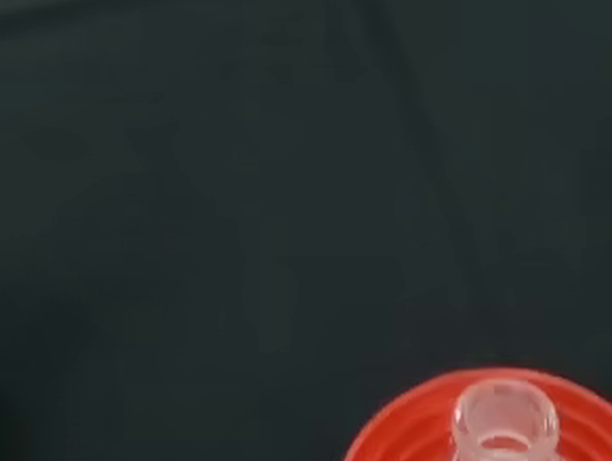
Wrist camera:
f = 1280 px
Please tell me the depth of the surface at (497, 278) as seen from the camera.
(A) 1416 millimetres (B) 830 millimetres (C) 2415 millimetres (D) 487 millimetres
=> D
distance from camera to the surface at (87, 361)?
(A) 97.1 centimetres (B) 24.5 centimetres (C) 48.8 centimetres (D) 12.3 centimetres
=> C
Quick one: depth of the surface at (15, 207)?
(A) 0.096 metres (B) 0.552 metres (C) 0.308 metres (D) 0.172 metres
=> B
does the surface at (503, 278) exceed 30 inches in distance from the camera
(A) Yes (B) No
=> B
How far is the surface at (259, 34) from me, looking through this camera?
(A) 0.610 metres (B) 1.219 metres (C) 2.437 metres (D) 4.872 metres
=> A
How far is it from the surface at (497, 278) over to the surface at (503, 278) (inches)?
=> 0.1 inches.
